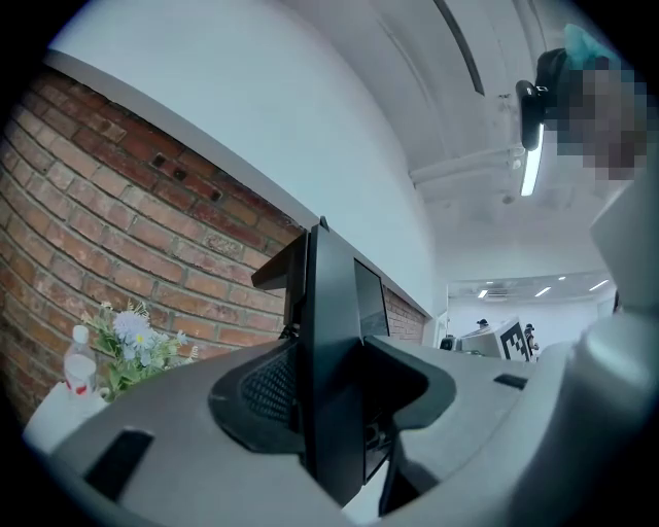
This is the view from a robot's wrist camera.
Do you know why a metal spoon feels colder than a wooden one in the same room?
Metal conducts heat away from the hand faster than wood does.
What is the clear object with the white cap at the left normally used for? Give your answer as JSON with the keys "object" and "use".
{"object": "bottle", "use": "holding liquid such as drinking water"}
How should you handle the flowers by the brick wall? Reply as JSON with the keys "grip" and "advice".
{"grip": "gentle", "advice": "Hold them by the stems and avoid crushing the petals."}
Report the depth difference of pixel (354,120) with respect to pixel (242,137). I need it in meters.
0.437
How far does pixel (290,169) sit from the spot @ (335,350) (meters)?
0.457
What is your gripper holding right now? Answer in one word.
Nothing
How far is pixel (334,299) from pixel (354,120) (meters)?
1.073
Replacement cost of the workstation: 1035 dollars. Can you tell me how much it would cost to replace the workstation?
Replacing the workstation would cost 1035 dollars.
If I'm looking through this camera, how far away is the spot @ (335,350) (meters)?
0.095
